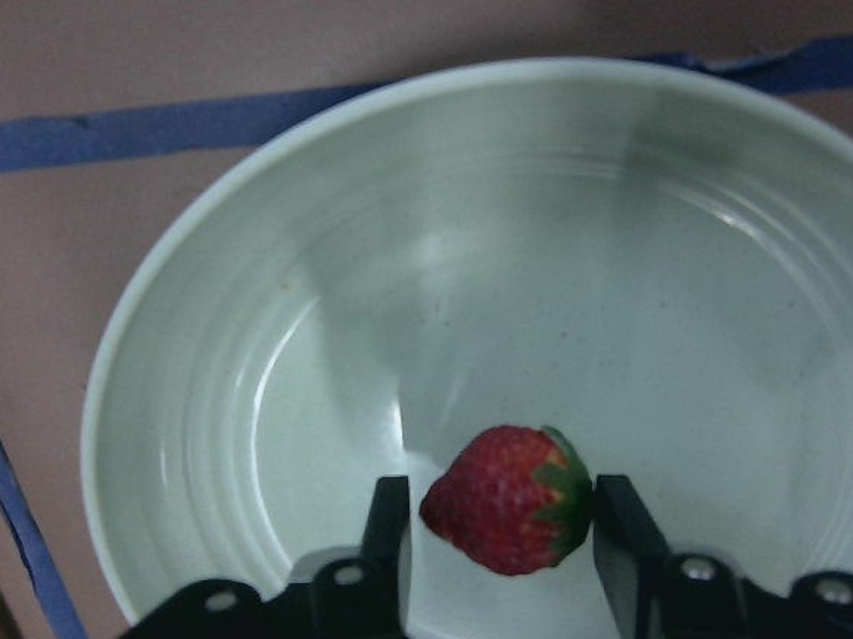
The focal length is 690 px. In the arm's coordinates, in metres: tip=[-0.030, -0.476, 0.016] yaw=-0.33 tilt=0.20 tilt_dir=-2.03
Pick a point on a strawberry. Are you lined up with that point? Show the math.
Strawberry: pixel (510, 501)
Where the gripper would land: (504, 518)
Offset right in the image: about 0.001 m
Offset up in the image: about 0.016 m
Image right, in the arm's axes = (cos(yaw), sin(yaw)) = (cos(-0.33), sin(-0.33)) = (0.946, -0.324)
Image up, in the arm's axes = (-sin(yaw), cos(yaw)) = (0.324, 0.946)
Move = offset right * image right + offset up * image up = 0.001 * (0.946, -0.324) + 0.016 * (0.324, 0.946) = (0.006, 0.015) m
Target = tip + move = (-0.030, -0.476) + (0.006, 0.015) = (-0.024, -0.461) m
Length of the move = sqrt(0.006^2 + 0.015^2) = 0.016 m
Lined up (within 0.02 m)? 0.016 < 0.02, so yes
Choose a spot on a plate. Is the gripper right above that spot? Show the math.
Plate: pixel (641, 258)
Where the gripper would land: (504, 518)
Offset right in the image: about 0.028 m
Offset up in the image: about 0.059 m
Image right, in the arm's axes = (cos(yaw), sin(yaw)) = (cos(-0.33), sin(-0.33)) = (0.946, -0.324)
Image up, in the arm's axes = (-sin(yaw), cos(yaw)) = (0.324, 0.946)
Move = offset right * image right + offset up * image up = 0.028 * (0.946, -0.324) + 0.059 * (0.324, 0.946) = (0.046, 0.047) m
Target = tip + move = (-0.030, -0.476) + (0.046, 0.047) = (0.016, -0.429) m
Length of the move = sqrt(0.046^2 + 0.047^2) = 0.066 m
Lined up (within 0.02 m)? 0.066 >= 0.02, so no
